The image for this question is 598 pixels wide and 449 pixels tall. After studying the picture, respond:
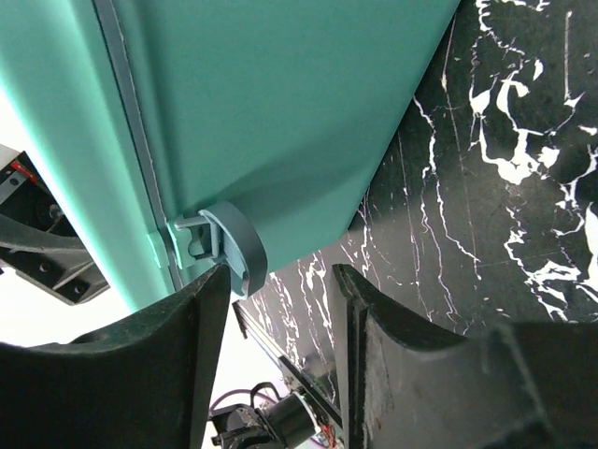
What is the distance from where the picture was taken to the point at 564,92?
0.12 m

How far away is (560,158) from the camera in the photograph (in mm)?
129

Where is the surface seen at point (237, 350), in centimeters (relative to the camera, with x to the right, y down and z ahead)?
(-13.6, 26.8, 80.5)

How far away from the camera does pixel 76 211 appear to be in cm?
12.0

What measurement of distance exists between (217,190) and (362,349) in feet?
0.29

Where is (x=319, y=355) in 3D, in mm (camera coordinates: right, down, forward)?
(23, 152, 437)

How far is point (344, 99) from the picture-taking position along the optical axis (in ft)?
0.48

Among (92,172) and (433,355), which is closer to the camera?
(433,355)

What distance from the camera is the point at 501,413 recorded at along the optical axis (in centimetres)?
3.6

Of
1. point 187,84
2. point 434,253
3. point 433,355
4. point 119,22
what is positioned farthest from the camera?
point 434,253

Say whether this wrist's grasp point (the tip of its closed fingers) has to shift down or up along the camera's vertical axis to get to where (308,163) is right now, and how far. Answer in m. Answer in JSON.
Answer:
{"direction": "up", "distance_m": 0.046}

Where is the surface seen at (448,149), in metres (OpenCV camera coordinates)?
(0.069, -0.037, 0.170)

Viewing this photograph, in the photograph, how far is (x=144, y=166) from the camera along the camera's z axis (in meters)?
0.12

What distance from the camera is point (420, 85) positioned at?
0.17m

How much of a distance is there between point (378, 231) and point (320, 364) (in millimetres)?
263

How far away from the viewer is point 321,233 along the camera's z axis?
24.1 cm

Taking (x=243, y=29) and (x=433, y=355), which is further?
(x=243, y=29)

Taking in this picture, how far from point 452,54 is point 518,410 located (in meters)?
0.15

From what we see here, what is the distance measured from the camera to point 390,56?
0.14 metres

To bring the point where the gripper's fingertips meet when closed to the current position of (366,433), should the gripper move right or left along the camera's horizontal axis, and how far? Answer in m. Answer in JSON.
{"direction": "right", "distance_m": 0.023}

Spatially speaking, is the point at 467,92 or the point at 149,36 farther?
the point at 467,92

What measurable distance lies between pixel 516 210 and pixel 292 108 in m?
0.10

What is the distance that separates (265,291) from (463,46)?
441 mm

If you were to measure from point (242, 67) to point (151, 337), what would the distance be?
0.267ft

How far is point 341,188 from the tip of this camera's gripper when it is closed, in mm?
74

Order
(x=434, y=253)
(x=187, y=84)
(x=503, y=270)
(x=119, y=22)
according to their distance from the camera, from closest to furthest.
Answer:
(x=119, y=22) → (x=187, y=84) → (x=503, y=270) → (x=434, y=253)

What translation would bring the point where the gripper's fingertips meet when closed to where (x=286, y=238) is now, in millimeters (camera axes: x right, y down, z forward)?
(0, -10, 67)
